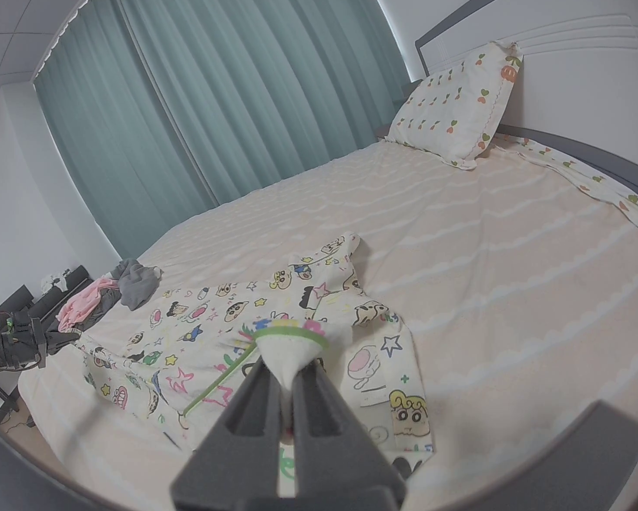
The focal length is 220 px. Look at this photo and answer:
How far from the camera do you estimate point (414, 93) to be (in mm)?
899

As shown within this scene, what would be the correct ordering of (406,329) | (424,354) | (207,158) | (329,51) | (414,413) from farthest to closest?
(207,158) → (329,51) → (406,329) → (424,354) → (414,413)

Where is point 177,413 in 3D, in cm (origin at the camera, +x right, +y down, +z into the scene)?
(-17.1, 21.0, 22.3)

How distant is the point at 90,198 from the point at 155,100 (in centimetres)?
139.5

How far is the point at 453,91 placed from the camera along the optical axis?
0.603 metres

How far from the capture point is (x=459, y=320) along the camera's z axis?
230 mm

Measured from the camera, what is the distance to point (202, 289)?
1.572 feet

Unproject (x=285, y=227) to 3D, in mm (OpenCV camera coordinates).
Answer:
(-95, -80, 634)

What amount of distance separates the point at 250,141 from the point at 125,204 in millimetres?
1467

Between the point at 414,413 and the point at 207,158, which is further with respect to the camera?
the point at 207,158

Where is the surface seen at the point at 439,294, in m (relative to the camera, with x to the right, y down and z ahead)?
(0.151, 0.049, 0.270)

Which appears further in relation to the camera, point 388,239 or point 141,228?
point 141,228

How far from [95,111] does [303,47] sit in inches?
75.29

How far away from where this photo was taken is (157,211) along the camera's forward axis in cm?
172.9

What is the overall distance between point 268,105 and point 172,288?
1.343 metres

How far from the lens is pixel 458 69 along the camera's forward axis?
587mm

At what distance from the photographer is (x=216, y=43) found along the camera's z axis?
1034mm

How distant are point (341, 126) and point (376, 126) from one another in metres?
0.258

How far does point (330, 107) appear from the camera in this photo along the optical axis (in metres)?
1.334

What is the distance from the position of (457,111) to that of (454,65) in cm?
43.7

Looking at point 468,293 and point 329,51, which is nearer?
point 468,293

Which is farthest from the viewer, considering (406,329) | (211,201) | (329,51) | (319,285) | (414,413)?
(211,201)

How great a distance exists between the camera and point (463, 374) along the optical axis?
0.185 metres
